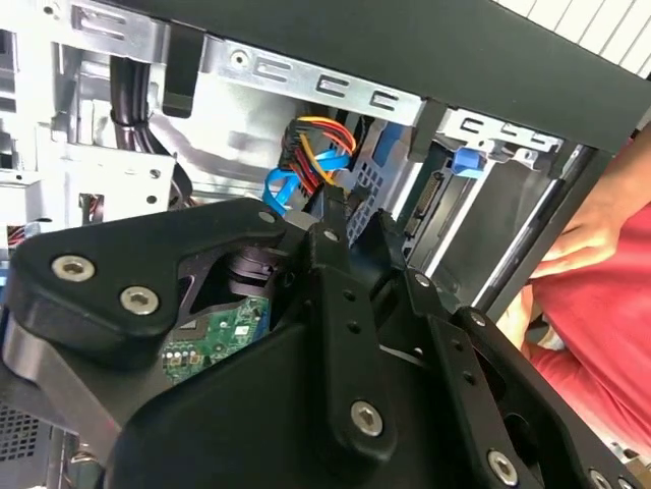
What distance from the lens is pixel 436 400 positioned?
8.1 cm

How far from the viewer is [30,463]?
0.23m

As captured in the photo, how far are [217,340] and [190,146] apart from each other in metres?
0.20

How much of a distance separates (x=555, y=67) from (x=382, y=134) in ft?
0.30

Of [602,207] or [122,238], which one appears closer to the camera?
[122,238]

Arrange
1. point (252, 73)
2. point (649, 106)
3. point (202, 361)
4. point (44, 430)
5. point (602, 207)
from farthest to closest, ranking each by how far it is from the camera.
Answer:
point (602, 207)
point (202, 361)
point (44, 430)
point (649, 106)
point (252, 73)

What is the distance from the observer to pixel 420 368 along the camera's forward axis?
3.57 inches

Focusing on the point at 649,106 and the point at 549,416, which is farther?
the point at 649,106

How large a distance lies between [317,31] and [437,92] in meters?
0.05

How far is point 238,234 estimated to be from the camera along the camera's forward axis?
100 mm

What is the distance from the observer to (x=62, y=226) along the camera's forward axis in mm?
138

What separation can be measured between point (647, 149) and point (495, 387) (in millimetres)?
583

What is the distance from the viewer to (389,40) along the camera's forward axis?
0.14m

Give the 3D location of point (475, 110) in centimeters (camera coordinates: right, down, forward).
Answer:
(6.2, -5.4, 16.4)

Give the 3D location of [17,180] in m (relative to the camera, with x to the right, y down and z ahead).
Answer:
(-0.094, -0.019, 0.122)

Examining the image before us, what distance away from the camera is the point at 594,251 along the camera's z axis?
0.47 meters

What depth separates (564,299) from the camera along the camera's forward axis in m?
0.72

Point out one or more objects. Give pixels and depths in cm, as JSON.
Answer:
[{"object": "red sleeve", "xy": [600, 337], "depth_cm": 65.9}]
